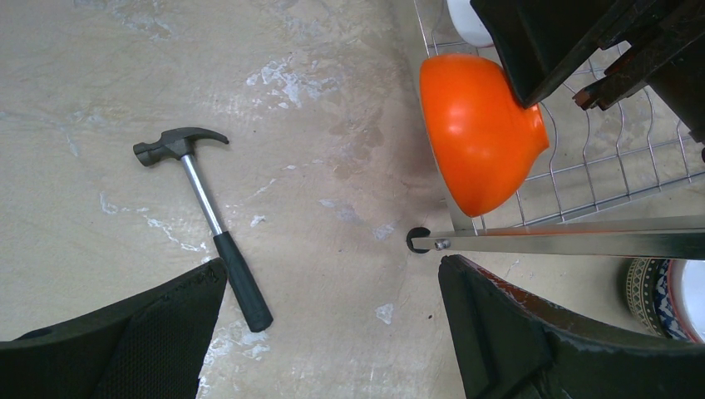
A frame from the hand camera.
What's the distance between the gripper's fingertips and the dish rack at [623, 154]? 38.3 cm
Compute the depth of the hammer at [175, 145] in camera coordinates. 26.3 cm
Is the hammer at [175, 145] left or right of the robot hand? left
